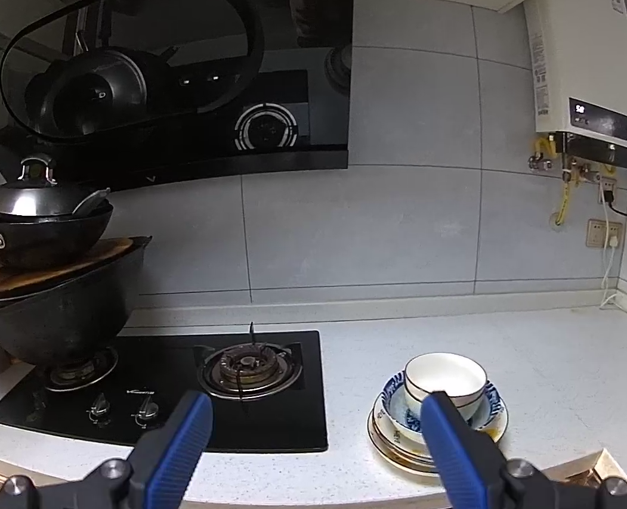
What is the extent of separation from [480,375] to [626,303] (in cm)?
88.9

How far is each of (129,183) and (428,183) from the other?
0.702 meters

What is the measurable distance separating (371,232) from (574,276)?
2.177 ft

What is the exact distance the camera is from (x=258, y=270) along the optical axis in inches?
35.05

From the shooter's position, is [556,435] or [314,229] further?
[314,229]

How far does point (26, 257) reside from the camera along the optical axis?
46.4 cm

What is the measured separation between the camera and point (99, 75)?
69.5 centimetres

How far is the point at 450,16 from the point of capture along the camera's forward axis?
738mm

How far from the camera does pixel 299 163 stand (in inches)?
30.29

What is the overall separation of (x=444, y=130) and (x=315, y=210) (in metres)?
0.370

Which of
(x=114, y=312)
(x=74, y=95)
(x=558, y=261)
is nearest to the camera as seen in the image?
(x=114, y=312)

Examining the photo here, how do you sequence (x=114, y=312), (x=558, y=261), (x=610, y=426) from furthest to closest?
(x=558, y=261), (x=114, y=312), (x=610, y=426)

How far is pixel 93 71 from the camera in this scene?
68.6 centimetres

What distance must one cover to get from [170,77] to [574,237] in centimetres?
113.6

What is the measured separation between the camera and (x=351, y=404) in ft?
1.890

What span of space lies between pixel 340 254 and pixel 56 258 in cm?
62.3

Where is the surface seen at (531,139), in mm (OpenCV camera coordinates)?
(569, -321, 814)

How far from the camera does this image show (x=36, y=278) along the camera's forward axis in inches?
18.55

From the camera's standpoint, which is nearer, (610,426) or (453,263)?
(610,426)

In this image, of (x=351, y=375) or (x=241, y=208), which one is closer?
(x=351, y=375)

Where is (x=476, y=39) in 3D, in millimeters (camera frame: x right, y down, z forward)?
(404, -561, 751)

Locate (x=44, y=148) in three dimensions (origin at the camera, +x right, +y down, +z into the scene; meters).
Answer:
(-0.632, -0.271, 0.673)

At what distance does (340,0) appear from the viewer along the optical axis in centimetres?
49.7
